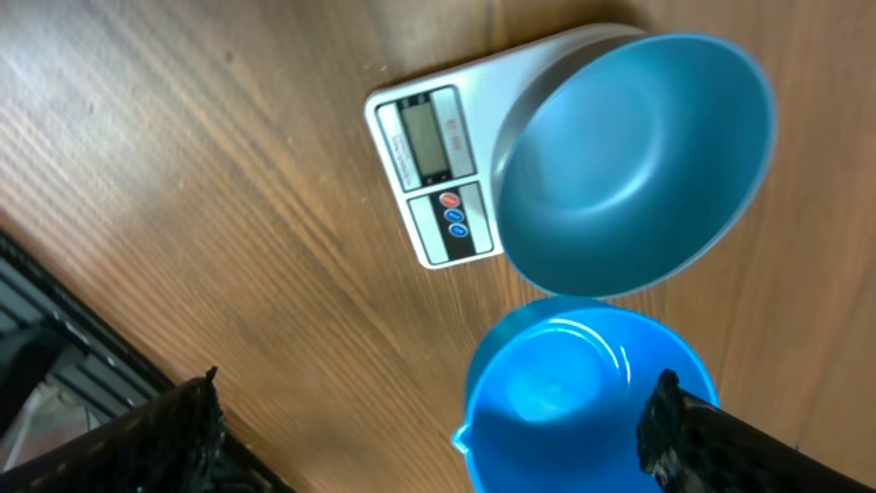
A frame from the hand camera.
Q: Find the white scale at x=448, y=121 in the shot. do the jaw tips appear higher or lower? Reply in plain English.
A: In the shot, the jaw tips appear lower than the white scale at x=448, y=121.
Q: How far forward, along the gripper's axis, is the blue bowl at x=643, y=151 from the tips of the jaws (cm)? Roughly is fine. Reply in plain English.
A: To be level with the blue bowl at x=643, y=151, the gripper must still advance 25 centimetres.
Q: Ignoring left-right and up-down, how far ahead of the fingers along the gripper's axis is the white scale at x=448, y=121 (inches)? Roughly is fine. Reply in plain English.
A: Along where the gripper points, the separation between its tips and the white scale at x=448, y=121 is 9 inches.
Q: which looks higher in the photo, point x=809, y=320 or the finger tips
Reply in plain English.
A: In the photo, point x=809, y=320 appears higher than the finger tips.
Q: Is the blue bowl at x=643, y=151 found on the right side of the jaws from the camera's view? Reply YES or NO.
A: YES
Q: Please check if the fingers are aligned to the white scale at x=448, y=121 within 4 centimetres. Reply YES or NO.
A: YES
